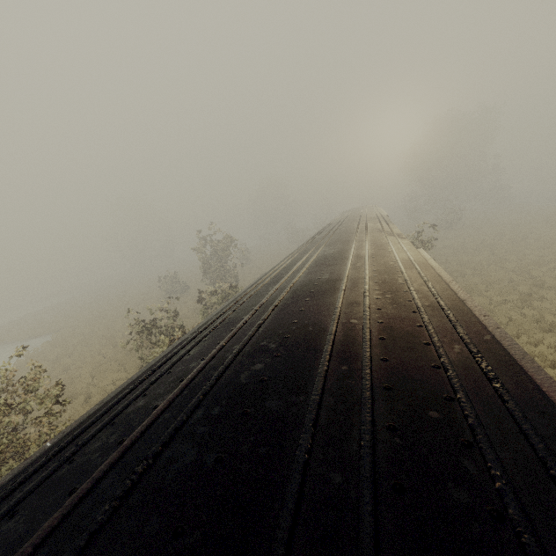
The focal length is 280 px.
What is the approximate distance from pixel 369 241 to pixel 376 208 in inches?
600

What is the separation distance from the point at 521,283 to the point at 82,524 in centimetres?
1995

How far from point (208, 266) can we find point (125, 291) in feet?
84.5

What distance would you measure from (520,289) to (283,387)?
17.9 meters

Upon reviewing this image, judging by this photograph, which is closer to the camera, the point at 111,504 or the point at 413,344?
the point at 111,504

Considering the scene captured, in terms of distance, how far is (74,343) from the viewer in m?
22.0

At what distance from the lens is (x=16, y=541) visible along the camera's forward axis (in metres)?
1.34

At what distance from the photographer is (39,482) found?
5.67 feet

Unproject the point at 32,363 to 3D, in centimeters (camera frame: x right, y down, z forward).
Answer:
(-657, 230, 751)

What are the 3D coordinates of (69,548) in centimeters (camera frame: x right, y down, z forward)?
(-86, 111, 115)

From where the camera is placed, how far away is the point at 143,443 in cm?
174

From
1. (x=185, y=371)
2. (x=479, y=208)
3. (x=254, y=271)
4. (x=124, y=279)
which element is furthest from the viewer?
(x=124, y=279)

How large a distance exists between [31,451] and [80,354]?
1462 cm

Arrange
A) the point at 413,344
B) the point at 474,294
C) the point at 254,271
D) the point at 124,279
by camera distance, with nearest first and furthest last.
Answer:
the point at 413,344, the point at 474,294, the point at 254,271, the point at 124,279

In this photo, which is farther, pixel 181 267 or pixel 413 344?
pixel 181 267

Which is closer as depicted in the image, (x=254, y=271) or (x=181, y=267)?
(x=254, y=271)
